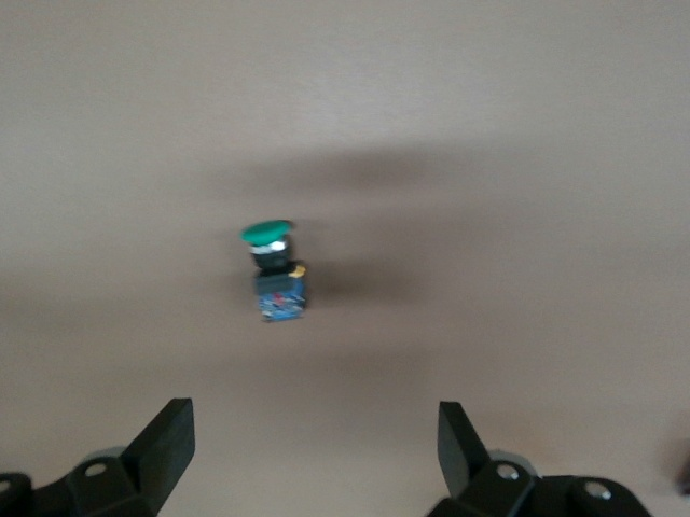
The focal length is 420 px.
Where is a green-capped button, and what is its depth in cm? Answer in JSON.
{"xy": [266, 232], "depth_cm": 32.2}
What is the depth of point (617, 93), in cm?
30.8
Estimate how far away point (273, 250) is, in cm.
32.8
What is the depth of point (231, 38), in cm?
31.0
